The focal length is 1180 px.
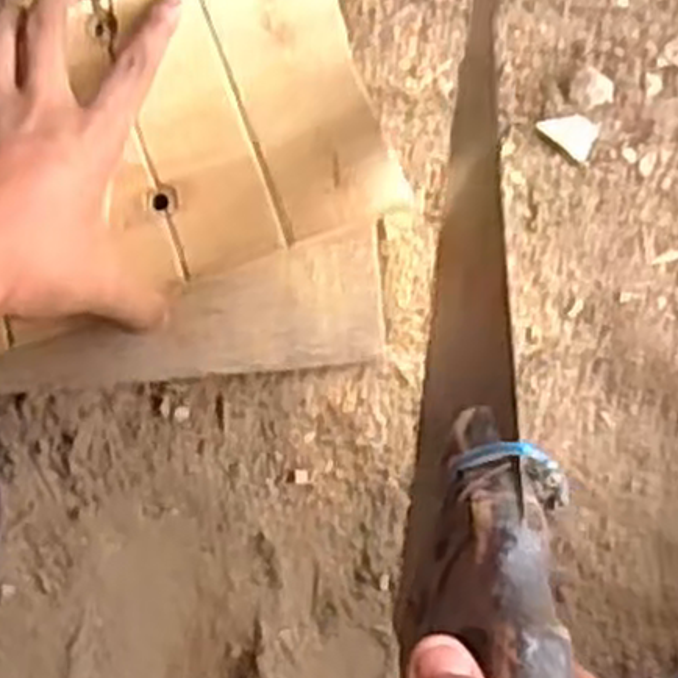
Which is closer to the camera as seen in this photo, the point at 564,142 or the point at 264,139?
the point at 264,139

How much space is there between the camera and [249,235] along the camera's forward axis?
1.625 ft

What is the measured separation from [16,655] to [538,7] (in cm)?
42.1

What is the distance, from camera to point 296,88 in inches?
19.50

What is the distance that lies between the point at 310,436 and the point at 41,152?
218 millimetres

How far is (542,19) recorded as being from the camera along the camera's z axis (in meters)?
0.60

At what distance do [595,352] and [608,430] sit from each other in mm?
39

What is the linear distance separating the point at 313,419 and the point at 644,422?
162 mm

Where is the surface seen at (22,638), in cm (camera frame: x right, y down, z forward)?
(-16.1, 15.2, 59.4)

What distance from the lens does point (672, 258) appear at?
23.14 inches

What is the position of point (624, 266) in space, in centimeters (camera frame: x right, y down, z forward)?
(13.9, -3.6, 58.5)

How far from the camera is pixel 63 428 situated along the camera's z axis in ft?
1.93

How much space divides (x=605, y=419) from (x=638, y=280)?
2.75 inches

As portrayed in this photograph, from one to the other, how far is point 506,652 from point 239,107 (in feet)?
0.93

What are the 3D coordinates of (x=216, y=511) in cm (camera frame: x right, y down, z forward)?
(-6.2, 8.6, 58.9)

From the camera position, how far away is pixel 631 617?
578 mm

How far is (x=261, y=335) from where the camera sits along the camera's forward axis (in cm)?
51.6

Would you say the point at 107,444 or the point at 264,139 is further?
the point at 107,444

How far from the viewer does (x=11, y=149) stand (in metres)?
0.43

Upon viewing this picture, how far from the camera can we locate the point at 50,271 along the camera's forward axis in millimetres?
427
